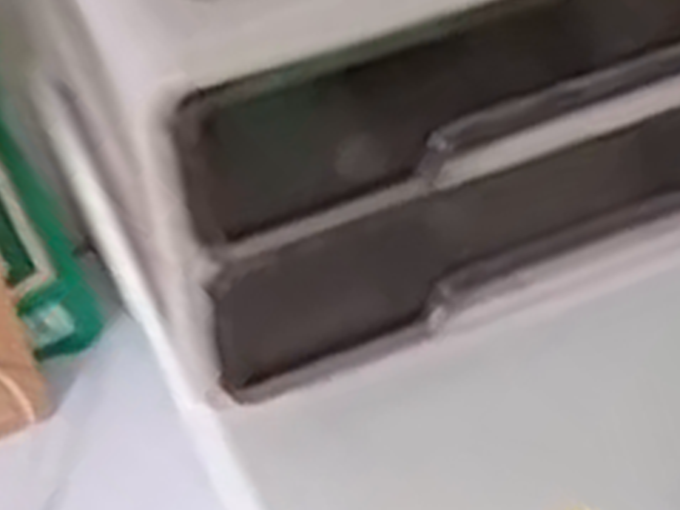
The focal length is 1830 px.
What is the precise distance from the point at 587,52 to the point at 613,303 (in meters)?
0.133

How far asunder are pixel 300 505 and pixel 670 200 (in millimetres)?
199

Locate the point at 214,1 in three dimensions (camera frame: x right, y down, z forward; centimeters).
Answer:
(-4.2, -8.6, 62.4)

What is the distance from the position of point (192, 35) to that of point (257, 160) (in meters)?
0.070

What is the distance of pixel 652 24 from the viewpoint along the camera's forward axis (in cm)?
68.6

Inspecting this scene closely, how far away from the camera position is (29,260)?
3.106ft

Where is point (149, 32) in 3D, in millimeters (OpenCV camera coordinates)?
(-64, -75, 620)

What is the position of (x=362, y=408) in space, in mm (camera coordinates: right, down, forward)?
(10, 63, 755)

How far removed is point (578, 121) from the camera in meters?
0.686

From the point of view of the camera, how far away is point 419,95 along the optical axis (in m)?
0.679

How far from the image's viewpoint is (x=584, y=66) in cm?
68.7

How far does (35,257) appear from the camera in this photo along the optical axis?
3.109 feet

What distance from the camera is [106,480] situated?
95.0 centimetres

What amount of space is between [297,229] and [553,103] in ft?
0.347

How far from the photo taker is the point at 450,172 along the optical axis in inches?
26.85

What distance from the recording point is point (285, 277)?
720 mm
